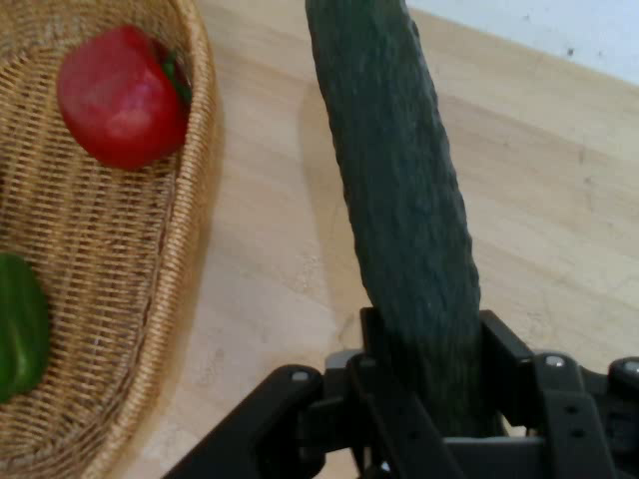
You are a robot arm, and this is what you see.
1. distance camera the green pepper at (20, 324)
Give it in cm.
32.9
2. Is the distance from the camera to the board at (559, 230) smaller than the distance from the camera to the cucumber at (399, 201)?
nope
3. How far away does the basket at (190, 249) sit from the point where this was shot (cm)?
30.6
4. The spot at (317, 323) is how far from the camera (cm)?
34.3
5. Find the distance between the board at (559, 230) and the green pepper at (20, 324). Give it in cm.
29.8
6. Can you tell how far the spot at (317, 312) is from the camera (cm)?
34.5
